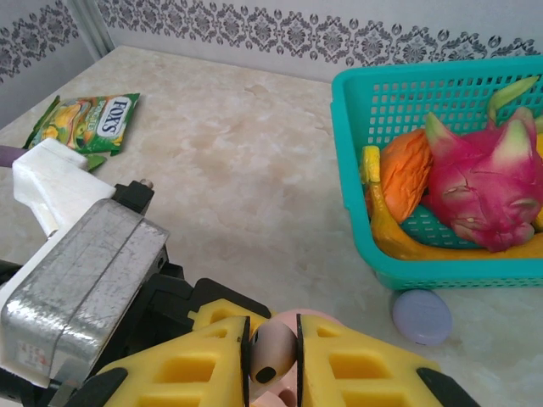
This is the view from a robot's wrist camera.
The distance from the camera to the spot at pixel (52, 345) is 76 mm.
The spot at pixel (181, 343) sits 73 mm from the camera.
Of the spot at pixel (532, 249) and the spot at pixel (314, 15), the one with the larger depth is the spot at pixel (314, 15).
